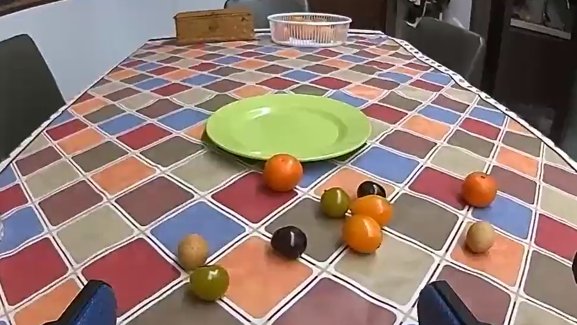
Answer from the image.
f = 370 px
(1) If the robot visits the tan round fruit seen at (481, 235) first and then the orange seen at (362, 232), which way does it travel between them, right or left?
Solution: Left
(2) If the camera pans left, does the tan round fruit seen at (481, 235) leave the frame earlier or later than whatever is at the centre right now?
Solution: Earlier
